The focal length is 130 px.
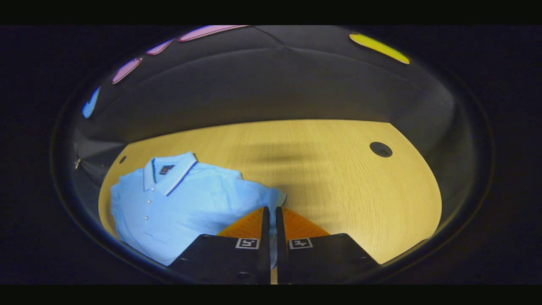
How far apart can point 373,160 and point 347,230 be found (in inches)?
6.84

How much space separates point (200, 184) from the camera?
0.616 feet

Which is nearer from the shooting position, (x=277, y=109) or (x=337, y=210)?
(x=337, y=210)

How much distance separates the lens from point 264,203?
0.161 m

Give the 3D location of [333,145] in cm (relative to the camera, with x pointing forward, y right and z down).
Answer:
(23.7, 12.5, -4.1)

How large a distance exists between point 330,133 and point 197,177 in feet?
0.962

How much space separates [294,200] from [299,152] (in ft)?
0.333

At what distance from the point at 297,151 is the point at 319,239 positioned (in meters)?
0.186

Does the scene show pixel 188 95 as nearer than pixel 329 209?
No

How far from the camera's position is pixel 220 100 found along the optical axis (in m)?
0.244

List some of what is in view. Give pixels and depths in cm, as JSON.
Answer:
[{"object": "wooden table", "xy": [339, 169], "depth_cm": 19.7}, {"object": "light blue shirt", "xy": [182, 198], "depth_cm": 16.6}]

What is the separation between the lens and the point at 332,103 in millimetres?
261

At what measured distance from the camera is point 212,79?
18.0 cm

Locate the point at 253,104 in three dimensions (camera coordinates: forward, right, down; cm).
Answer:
(27.0, -4.1, -15.5)

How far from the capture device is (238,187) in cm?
17.9

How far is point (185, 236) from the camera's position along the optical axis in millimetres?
118

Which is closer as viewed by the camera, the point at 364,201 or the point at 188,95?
the point at 364,201

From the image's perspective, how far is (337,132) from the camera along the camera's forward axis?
0.865ft
